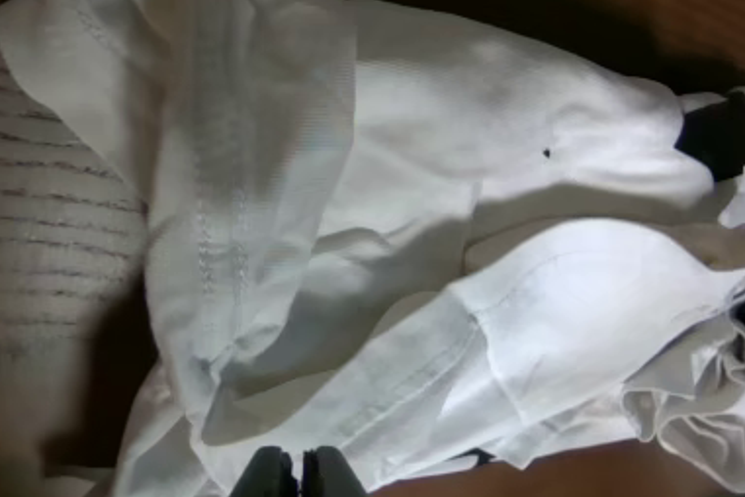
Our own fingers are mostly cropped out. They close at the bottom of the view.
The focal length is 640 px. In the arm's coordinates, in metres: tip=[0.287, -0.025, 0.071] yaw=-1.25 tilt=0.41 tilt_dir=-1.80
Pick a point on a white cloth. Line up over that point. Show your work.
White cloth: at (454, 263)
Spot straight below the gripper: (222, 303)
Gap right in the image ≈ 0.064 m
Gap up in the image ≈ -0.017 m, after correcting for the viewing angle (in raw pixels, the point is above the landing spot)
Image right, in the arm's axes = (cos(yaw), sin(yaw)) = (cos(-1.25), sin(-1.25)) = (0.315, -0.949)
Image up, in the arm's axes = (-sin(yaw), cos(yaw)) = (0.949, 0.315)
Move = gap right × image right + gap up × image up = 0.064 × (0.315, -0.949) + (-0.017) × (0.949, 0.315) = (0.004, -0.066) m
Target = tip + move = (0.287, -0.025) + (0.004, -0.066) = (0.291, -0.091) m
Distance to move = √(0.004² + (-0.066)²) = 0.066 m
Lined up already (within 0.02 m)? 0.066 ≥ 0.02, so no
